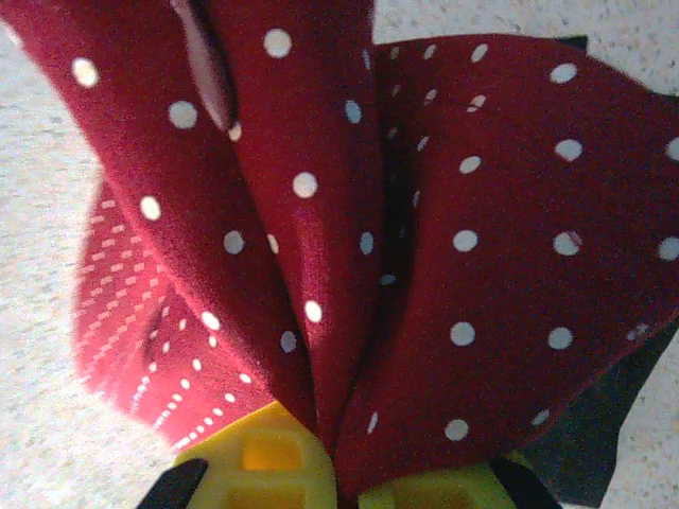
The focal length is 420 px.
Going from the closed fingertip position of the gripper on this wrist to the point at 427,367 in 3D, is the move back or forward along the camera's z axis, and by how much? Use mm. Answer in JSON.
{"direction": "back", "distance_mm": 28}

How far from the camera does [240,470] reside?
60 mm

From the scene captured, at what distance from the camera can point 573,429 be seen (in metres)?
0.21

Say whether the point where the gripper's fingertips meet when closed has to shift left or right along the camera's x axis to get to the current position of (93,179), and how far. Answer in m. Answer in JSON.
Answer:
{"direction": "left", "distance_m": 0.148}

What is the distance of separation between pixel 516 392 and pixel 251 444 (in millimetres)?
43

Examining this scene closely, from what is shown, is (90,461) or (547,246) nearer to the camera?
(547,246)

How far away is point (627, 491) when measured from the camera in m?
0.22

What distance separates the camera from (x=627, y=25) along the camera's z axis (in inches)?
7.40

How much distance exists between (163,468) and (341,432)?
0.839 ft

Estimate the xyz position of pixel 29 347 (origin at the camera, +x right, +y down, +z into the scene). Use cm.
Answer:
(-20.6, 5.9, 27.2)

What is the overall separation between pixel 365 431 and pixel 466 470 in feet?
0.05

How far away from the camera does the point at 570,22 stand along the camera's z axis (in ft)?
0.63

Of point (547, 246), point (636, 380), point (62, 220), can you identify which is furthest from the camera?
point (62, 220)

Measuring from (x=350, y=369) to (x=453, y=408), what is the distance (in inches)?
0.70

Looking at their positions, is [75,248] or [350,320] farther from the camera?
[75,248]

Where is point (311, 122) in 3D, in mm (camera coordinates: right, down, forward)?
(-4, -20, 62)

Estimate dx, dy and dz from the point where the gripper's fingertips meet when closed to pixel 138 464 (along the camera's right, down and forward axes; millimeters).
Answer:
(-135, 102, 179)

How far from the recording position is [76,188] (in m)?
0.25

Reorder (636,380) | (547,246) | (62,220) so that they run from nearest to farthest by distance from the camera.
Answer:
(547,246)
(636,380)
(62,220)

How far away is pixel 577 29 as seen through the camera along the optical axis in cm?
19.1

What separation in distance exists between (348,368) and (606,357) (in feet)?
0.13

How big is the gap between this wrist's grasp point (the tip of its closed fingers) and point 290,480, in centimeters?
3.6

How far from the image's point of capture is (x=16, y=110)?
0.806 feet

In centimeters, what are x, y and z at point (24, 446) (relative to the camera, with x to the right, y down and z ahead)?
(-21.9, 13.1, 28.5)

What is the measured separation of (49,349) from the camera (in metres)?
0.27

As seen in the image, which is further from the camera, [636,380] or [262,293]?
[636,380]

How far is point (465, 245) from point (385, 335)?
0.02m
